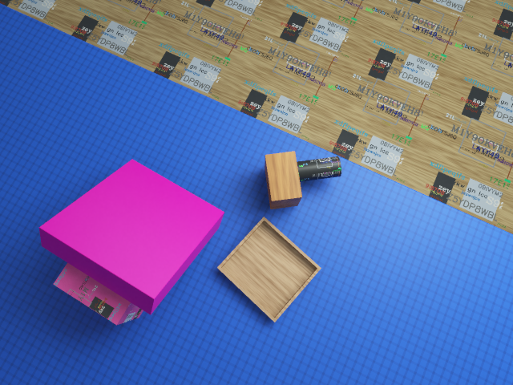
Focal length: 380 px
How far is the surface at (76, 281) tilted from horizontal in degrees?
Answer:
0°
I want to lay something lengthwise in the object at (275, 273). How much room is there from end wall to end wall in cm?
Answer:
11 centimeters
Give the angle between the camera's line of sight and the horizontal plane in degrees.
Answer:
77°
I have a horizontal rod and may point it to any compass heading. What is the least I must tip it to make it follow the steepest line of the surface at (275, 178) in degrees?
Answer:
0°
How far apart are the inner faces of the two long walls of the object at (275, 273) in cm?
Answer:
10 centimeters
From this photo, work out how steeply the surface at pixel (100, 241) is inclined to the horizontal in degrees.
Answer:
37°
